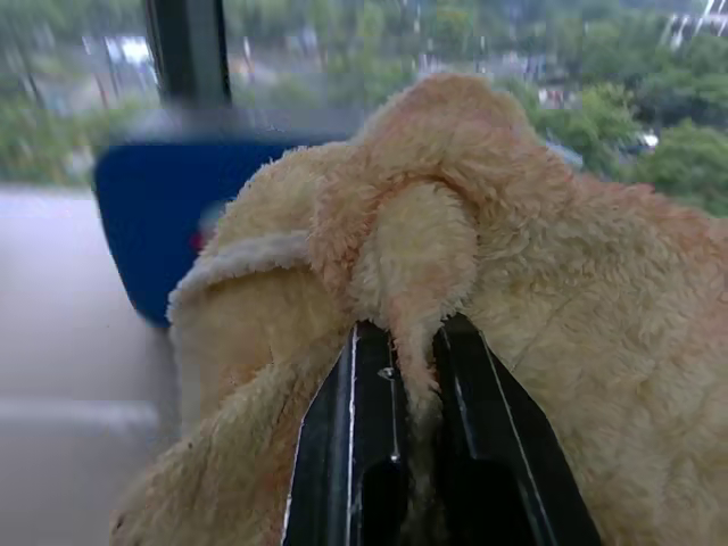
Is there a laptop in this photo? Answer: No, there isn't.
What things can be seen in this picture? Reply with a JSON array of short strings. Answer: ["fluffy cloth", "black gripper jaws", "blue object", "pale surface", "window", "trees outside"]
What's the range from the camera to point column 636, row 196? Give it in cm. A rough figure will do. Write numbers in words. Answer: ten centimetres
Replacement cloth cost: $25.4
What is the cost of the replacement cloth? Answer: $25.4
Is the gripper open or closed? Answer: The gripper is closed, with its jaws pinching some fabric.
